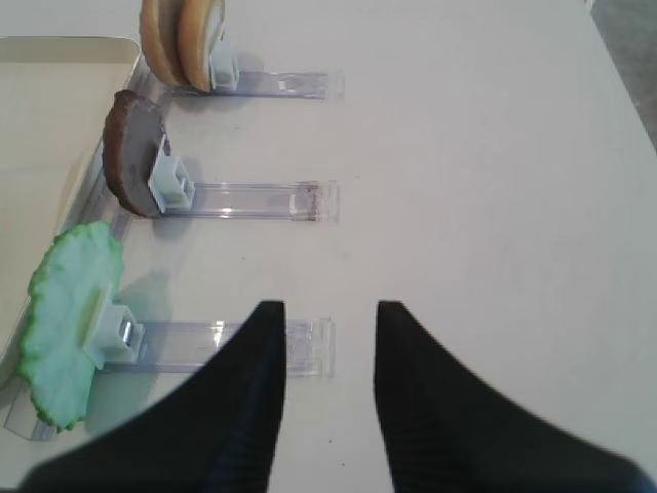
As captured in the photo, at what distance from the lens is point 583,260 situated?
1.214 feet

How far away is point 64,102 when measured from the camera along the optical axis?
19.12 inches

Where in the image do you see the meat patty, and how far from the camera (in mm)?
[131, 154], 340 mm

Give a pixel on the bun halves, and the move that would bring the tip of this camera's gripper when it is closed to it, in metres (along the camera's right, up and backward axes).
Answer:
[183,42], offset (-0.124, 0.182, -0.300)

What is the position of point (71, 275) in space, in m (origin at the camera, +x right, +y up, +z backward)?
(-0.140, -0.024, -0.271)

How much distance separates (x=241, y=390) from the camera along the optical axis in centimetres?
7.8

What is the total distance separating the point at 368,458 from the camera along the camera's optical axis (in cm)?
29.3

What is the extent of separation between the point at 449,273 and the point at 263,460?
0.948ft

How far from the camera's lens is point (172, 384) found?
1.053ft

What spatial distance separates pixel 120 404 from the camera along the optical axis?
0.315 metres

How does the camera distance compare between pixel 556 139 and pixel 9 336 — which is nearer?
pixel 9 336

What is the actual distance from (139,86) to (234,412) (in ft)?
1.589

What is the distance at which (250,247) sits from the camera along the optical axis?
0.381 metres

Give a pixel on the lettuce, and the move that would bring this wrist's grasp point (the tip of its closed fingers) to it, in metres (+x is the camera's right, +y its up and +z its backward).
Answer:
(67, 324), offset (-0.140, -0.025, -0.147)

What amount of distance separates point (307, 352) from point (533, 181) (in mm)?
235

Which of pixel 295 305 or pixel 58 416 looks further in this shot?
pixel 295 305

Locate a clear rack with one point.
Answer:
(269, 84)

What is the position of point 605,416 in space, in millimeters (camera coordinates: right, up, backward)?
(165, -112, -305)

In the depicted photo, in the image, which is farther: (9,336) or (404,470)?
(9,336)

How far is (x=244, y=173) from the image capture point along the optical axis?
1.402 feet

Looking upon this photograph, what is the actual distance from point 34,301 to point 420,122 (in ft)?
1.115
